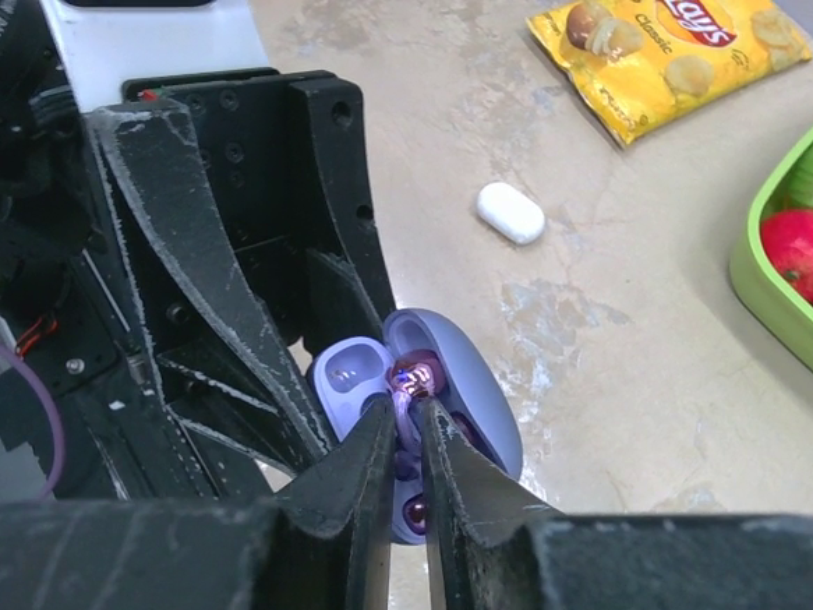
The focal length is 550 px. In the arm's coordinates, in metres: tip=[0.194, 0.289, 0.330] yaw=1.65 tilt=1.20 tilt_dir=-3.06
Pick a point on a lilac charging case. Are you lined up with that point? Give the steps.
Lilac charging case: at (470, 398)
Going straight down, the gripper lands at: (407, 409)
Error right in the picture ≈ 0.016 m
Error up in the picture ≈ 0.002 m
Picture right, in the arm's axes = (cos(yaw), sin(yaw)) = (cos(1.65), sin(1.65)) = (-0.079, 0.997)
Picture up, in the arm's axes = (-sin(yaw), cos(yaw)) = (-0.997, -0.079)
Move = error right × picture right + error up × picture up = 0.016 × (-0.079, 0.997) + 0.002 × (-0.997, -0.079) = (-0.003, 0.016) m
New position = tip + move = (0.194, 0.289) + (-0.003, 0.016) = (0.191, 0.305) m
Distance to move = √((-0.003)² + 0.016²) = 0.016 m
Lined up (within 0.02 m)? 0.016 < 0.02, so yes
